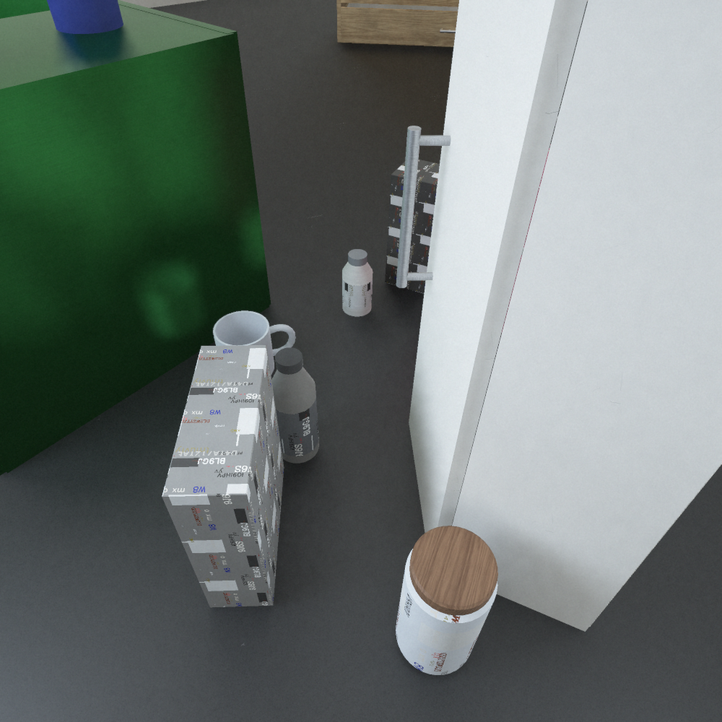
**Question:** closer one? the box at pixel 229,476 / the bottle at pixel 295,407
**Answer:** The box

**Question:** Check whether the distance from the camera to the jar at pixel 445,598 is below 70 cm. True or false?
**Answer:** True

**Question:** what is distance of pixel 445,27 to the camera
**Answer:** 201.3 cm

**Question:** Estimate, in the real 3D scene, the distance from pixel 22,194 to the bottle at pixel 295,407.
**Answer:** 35.0 cm

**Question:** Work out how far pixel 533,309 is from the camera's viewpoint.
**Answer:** 33.3 cm

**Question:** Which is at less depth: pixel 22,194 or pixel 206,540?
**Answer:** Pixel 206,540

